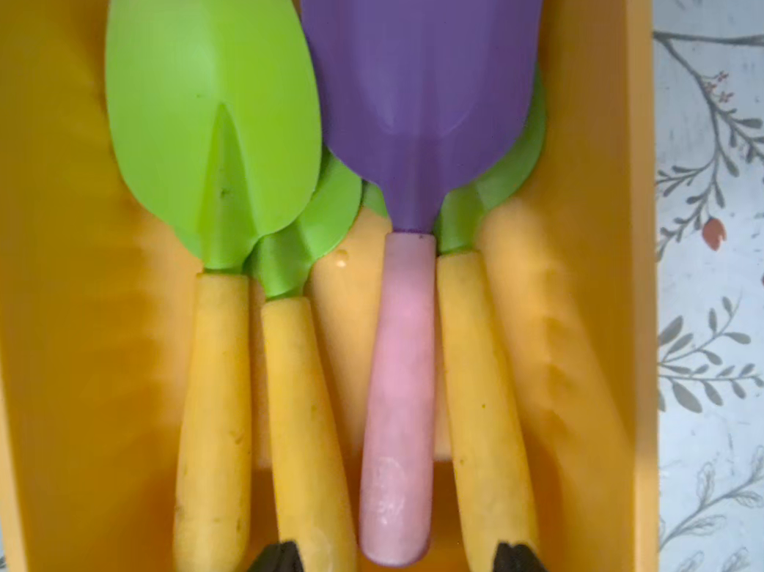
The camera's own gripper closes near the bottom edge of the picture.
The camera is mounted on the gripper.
From where the fingers are now, what move reaches the purple shovel located at 420,9? Give all three directions. -> 0.4 cm right, 9.2 cm up and 10.1 cm forward, relative to the hand.
